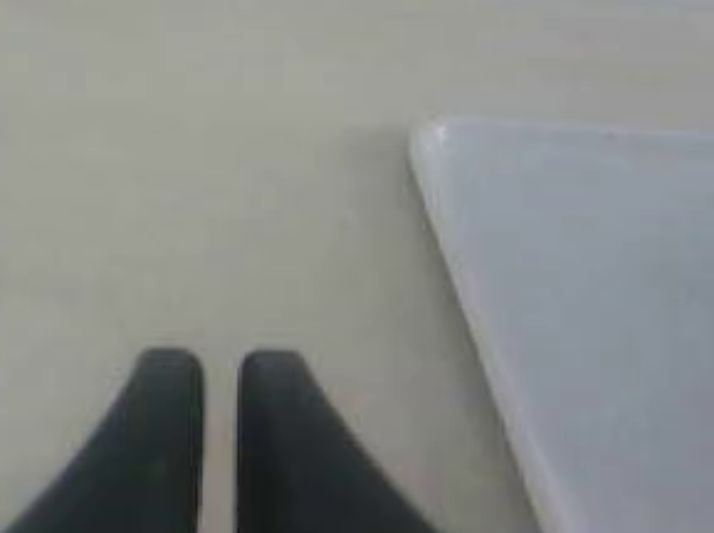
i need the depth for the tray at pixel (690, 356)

Depth: 44.3cm.

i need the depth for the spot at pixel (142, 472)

Depth: 8.8cm.

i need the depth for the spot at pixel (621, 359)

Depth: 43.4cm.

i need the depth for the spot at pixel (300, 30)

Depth: 59.1cm.

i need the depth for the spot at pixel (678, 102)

Depth: 60.1cm.

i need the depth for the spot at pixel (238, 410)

Depth: 9.9cm.

